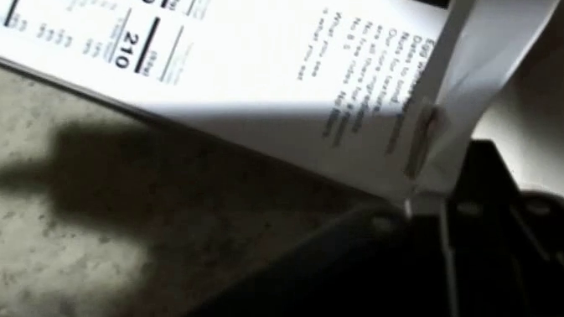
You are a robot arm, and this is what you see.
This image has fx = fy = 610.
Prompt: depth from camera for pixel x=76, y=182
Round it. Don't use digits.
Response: eleven inches

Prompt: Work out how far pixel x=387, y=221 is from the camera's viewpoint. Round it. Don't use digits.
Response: five inches

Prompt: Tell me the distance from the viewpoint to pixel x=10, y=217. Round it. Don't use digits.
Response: eleven inches

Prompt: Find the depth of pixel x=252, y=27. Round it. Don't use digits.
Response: eight inches

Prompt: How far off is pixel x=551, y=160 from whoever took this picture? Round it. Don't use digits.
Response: nine inches

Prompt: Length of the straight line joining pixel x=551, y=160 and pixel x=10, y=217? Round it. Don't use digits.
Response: nine inches

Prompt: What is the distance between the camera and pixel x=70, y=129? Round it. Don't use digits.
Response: eleven inches

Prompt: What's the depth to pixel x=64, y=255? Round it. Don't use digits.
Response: eleven inches

